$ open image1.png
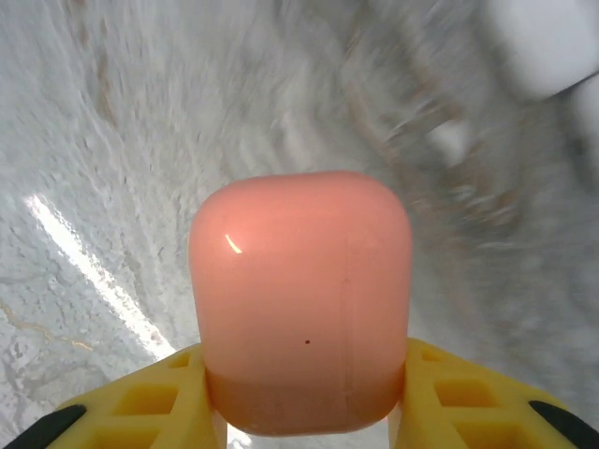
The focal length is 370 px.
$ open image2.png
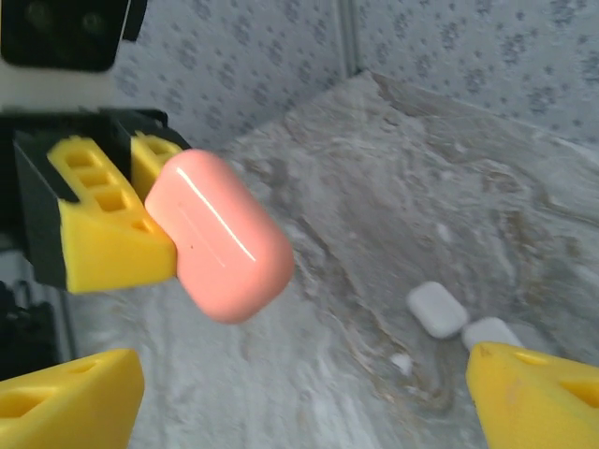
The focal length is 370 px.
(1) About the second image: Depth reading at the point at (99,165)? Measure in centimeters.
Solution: Approximately 13.8 centimeters.
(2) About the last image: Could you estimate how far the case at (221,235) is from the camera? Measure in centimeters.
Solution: The depth is 11.6 centimeters.
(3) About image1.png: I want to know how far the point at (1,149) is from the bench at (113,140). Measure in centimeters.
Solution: Approximately 4.9 centimeters.
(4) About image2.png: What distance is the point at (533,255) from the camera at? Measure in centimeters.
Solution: About 41.0 centimeters.
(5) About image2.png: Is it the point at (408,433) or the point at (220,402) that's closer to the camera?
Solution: The point at (408,433) is nearer the lens.
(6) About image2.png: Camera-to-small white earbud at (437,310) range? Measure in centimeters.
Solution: Close to 36.9 centimeters.
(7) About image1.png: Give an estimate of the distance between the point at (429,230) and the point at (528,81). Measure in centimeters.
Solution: Straight line: 8.4 centimeters.
